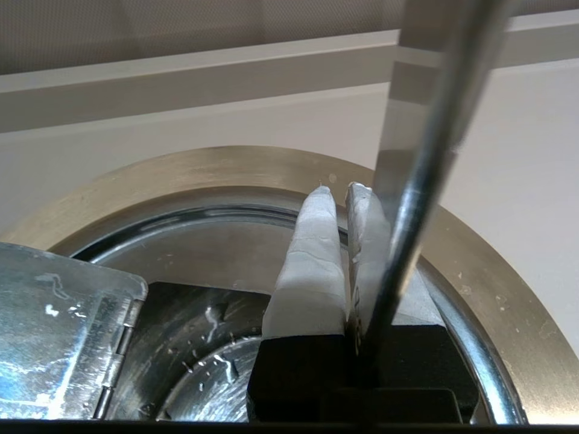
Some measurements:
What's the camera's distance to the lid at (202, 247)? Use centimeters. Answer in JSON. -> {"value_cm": 20.7}
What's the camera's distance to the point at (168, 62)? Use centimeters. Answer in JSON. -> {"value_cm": 25.8}
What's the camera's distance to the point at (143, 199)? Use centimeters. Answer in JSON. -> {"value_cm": 22.0}
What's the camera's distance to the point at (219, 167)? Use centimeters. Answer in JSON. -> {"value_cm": 23.0}
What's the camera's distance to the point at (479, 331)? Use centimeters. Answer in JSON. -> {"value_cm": 17.2}
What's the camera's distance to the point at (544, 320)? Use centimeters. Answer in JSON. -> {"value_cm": 17.6}
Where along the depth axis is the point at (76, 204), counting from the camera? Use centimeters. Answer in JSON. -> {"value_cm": 22.0}
